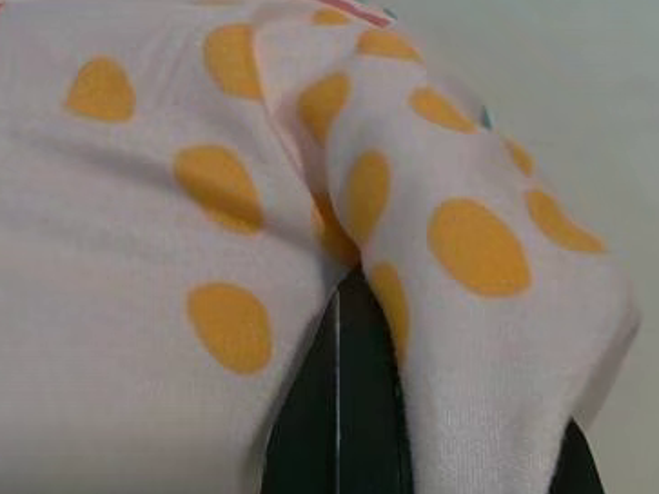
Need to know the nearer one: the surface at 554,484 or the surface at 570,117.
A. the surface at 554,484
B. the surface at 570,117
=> A. the surface at 554,484
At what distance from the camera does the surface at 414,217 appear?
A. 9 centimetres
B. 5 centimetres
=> A. 9 centimetres
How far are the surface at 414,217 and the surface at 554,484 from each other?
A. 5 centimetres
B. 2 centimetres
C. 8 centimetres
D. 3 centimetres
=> D. 3 centimetres
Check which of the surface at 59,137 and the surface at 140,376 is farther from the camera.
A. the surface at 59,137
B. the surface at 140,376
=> A. the surface at 59,137
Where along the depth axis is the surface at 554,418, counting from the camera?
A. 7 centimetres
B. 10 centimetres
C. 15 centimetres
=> A. 7 centimetres
